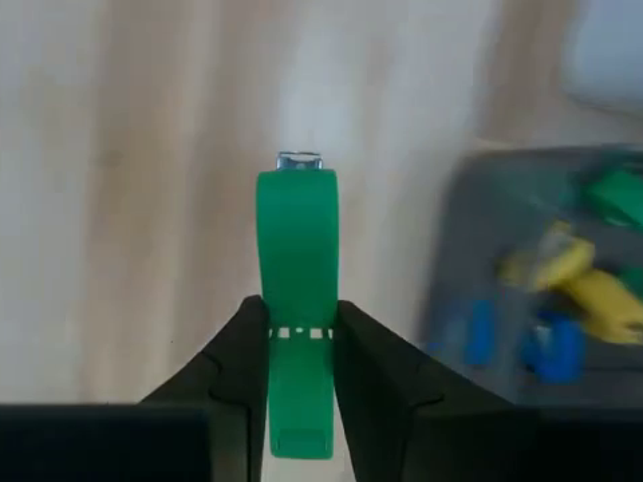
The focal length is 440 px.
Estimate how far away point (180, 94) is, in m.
0.194
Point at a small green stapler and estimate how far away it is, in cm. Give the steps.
Pixel: (296, 273)
Edges: (267, 306), (335, 306)
Apparent span = 335 − 267 = 68 px
Real span ≈ 1.4 cm
Depth = focal length × real span ÷ apparent span = 440 × 1.4 ÷ 68 = 9.1 cm
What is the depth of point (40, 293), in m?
0.208
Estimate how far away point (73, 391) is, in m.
0.223
